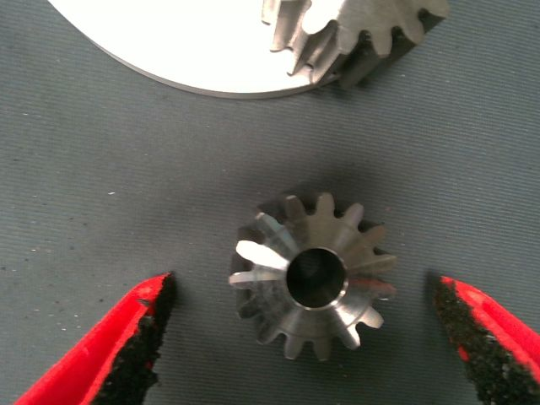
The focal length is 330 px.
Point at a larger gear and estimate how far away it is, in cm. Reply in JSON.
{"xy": [342, 38], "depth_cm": 6.8}
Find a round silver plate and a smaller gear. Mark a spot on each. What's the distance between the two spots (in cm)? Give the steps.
Round silver plate: pixel (205, 46), depth: about 9.1 cm
Smaller gear: pixel (295, 303), depth: about 8.2 cm
Difference in the image plane: about 7.3 cm
Depth difference = 9.1 - 8.2 = 0.9 cm
Straight-line distance = sqrt(difference in the image plane^2 + depth difference^2) = sqrt(7.3^2 + 0.9^2) = 7.4 cm
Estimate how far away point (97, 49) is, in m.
0.094
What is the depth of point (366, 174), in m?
0.106
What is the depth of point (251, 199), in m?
0.102
